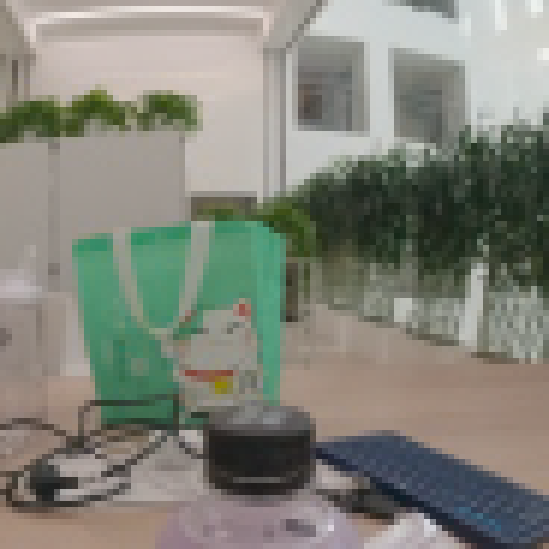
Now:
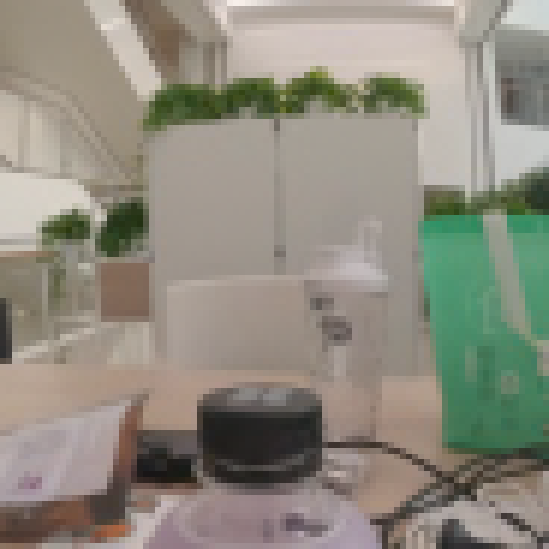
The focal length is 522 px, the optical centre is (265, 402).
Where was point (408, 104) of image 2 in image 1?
[182, 118]
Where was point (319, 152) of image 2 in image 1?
[92, 169]
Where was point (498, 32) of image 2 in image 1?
[302, 41]
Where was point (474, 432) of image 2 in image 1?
[117, 407]
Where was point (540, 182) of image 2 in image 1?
[324, 183]
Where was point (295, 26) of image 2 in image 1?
[96, 41]
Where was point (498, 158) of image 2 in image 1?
[289, 162]
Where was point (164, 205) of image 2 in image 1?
out of view
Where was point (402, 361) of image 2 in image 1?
hidden
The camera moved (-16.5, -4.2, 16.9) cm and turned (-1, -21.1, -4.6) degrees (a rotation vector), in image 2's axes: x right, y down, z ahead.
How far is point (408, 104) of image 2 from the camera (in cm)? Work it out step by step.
Same point in image 1: (182, 118)
Lens distortion: too large to triangulate
Estimated depth ≈ 269.3 cm
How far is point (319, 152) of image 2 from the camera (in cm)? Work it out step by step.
Same point in image 1: (92, 169)
Lens distortion: too large to triangulate
Estimated depth ≈ 274.0 cm
